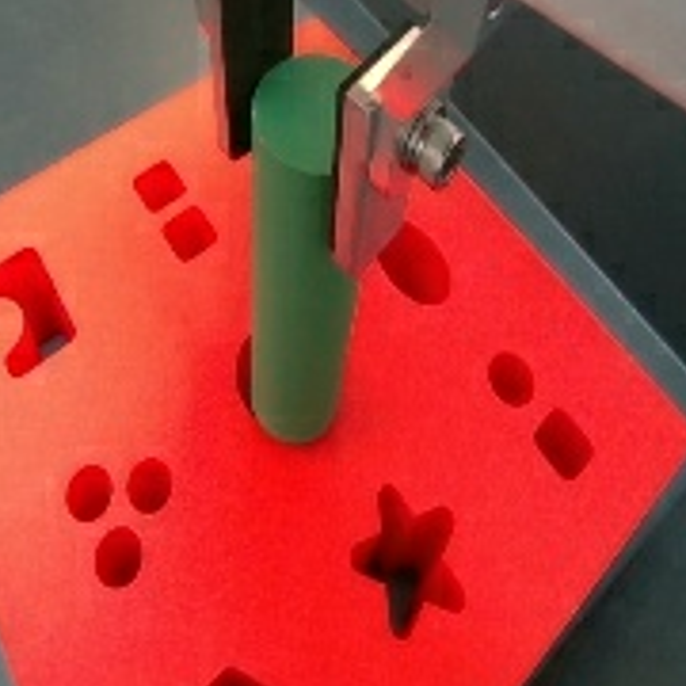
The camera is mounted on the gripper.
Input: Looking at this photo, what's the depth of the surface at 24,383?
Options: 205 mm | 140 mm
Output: 205 mm
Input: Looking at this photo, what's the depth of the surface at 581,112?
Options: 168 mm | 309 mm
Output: 309 mm
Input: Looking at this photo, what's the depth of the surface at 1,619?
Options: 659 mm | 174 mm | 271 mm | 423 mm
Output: 174 mm
